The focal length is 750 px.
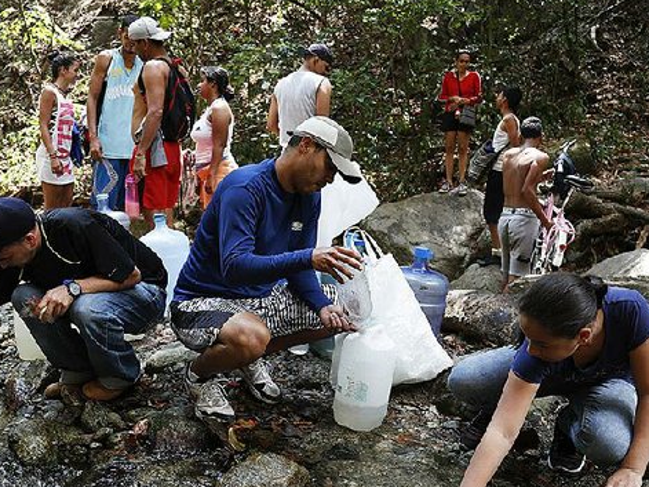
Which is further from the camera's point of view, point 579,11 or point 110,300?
point 579,11

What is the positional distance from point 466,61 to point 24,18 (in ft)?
20.3

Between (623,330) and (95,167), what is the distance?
471 centimetres

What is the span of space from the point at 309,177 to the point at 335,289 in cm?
76

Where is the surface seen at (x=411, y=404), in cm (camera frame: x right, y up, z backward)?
(47, -89, -417)

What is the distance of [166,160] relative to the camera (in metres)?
5.76

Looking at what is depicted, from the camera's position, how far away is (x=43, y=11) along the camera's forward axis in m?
10.6

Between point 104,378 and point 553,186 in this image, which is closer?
point 104,378

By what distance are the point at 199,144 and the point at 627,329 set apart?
15.6ft

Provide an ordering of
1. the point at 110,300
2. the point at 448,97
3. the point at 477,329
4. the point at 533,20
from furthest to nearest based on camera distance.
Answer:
the point at 533,20 > the point at 448,97 > the point at 477,329 > the point at 110,300

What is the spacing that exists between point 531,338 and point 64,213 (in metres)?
2.15

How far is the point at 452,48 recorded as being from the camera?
11.2 meters

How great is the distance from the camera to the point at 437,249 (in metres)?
7.38

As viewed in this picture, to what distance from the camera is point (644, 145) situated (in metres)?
10.5

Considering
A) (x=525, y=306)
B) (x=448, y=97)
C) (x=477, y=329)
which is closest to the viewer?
(x=525, y=306)

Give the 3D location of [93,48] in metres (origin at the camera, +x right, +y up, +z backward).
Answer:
(-4.00, 3.36, -12.86)

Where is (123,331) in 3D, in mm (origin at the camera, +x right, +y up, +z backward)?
(-977, -428, -3570)

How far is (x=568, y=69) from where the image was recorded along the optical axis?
1139 centimetres

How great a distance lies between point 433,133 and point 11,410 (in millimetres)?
7607

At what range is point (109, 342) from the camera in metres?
3.51

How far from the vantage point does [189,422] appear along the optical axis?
3626 mm

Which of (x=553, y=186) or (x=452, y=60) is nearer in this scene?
(x=553, y=186)

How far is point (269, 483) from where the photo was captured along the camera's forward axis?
312cm
